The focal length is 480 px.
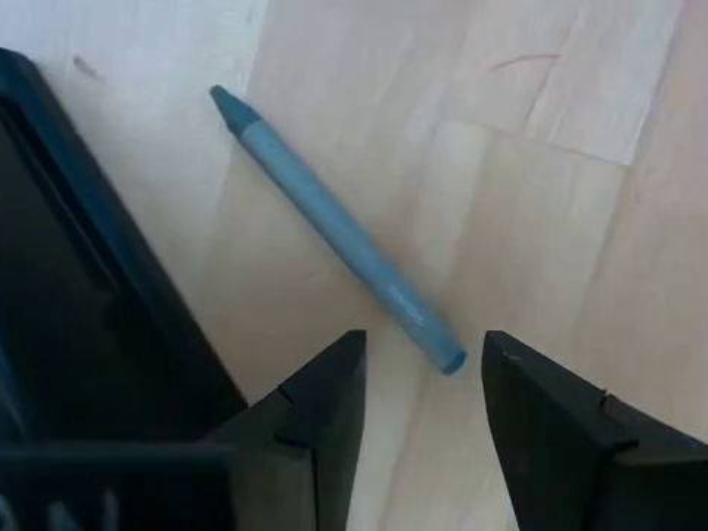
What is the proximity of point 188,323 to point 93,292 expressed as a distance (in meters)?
0.02

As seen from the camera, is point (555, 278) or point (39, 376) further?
point (555, 278)

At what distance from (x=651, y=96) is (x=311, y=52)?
0.08 metres

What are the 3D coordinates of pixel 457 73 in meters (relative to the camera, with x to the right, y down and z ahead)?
(0.025, -0.045, 0.111)

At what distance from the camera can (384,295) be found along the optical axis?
0.379 feet

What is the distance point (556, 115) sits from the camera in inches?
4.29

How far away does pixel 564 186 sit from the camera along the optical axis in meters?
0.11

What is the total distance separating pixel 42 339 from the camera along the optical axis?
3.32 inches

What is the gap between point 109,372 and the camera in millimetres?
94

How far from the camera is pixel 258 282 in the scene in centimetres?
12.2

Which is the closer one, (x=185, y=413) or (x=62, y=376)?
(x=62, y=376)

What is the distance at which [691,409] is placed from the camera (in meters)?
0.11

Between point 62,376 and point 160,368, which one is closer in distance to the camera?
point 62,376

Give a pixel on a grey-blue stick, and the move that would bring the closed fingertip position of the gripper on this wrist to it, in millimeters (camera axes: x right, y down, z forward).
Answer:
[337, 229], offset (-21, -29, 7)

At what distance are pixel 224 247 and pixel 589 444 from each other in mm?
93

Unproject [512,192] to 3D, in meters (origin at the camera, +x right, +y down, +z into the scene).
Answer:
(0.038, -0.017, 0.112)

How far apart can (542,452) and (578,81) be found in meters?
0.08

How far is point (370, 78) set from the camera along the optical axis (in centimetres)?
11.4
